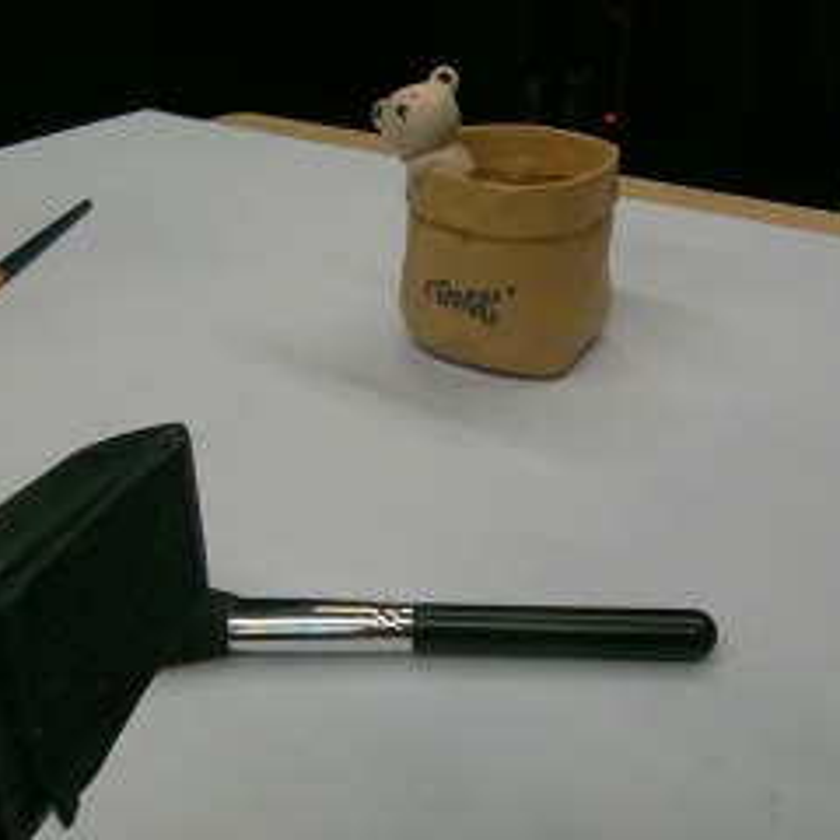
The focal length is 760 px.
Tell me how wide the tan pot is.
[A] 45 mm
[B] 124 mm
[C] 75 mm
[D] 27 mm
Answer: C
Need depth of the pencil from the camera.
[A] 398 mm
[B] 202 mm
Answer: A
